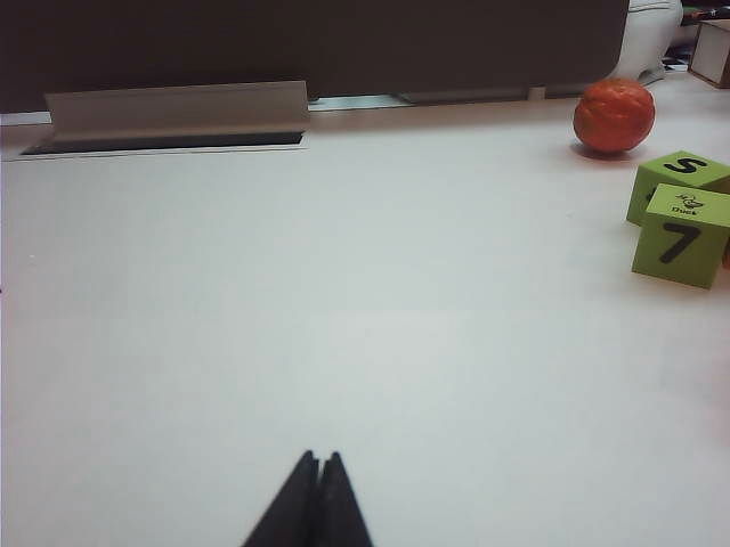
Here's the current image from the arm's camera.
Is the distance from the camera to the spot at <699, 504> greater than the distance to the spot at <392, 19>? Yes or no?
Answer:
no
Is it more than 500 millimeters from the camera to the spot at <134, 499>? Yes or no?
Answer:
no
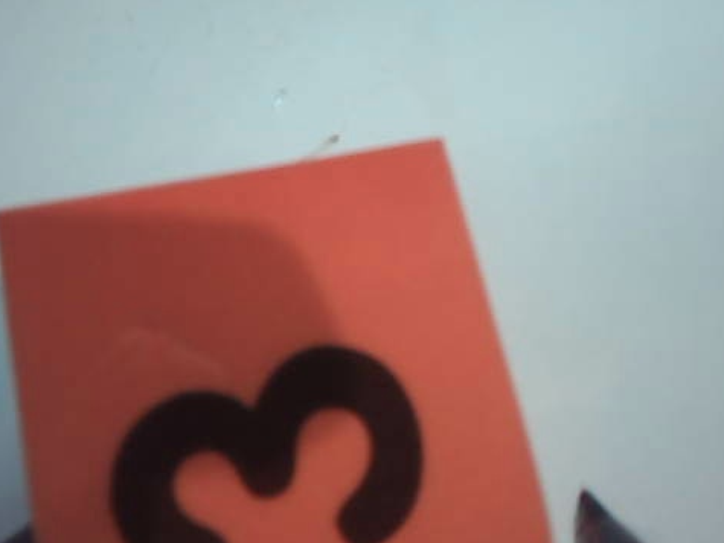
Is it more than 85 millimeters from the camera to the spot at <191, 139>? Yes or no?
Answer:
yes
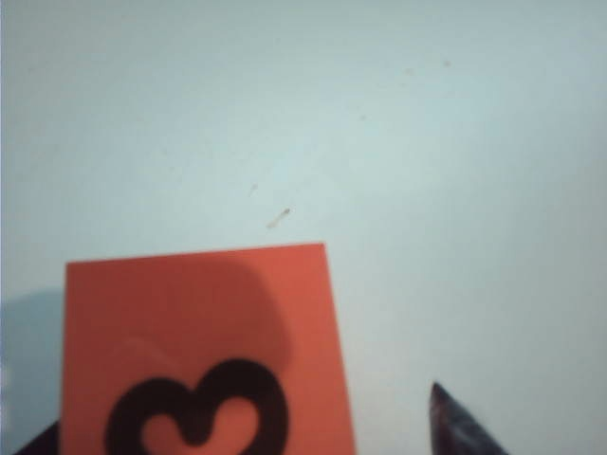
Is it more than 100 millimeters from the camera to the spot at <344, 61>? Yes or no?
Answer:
yes
